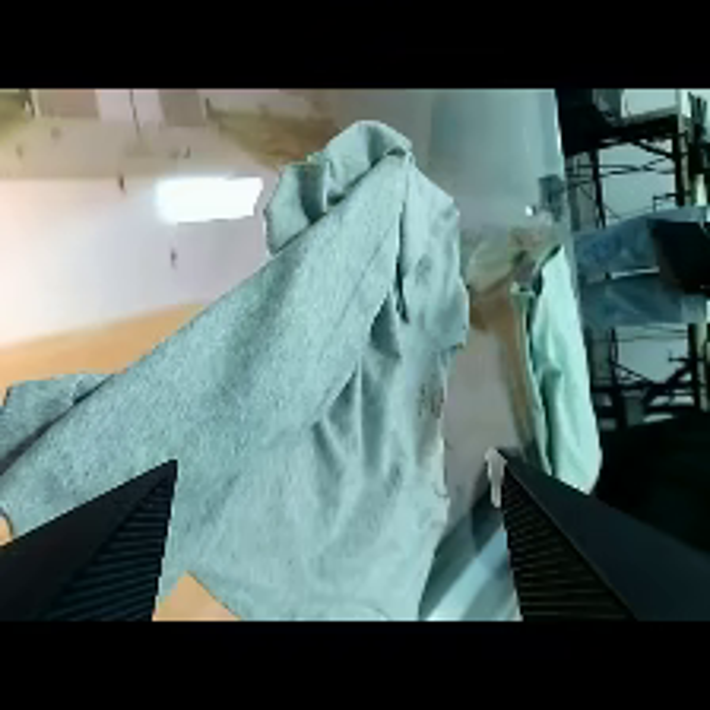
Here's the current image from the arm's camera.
depth from camera for the spot at pixel [55, 343]
A) 13.8 inches B) 19.6 inches C) 27.7 inches
A) 13.8 inches
depth from camera for the spot at pixel [172, 448]
A) 9.0 inches B) 5.4 inches C) 15.3 inches
C) 15.3 inches
depth from camera for the spot at pixel [125, 372]
A) 28.4 inches B) 15.0 inches C) 7.9 inches
B) 15.0 inches
depth from camera for the spot at pixel [502, 372]
A) 34.0 inches B) 15.5 inches
A) 34.0 inches
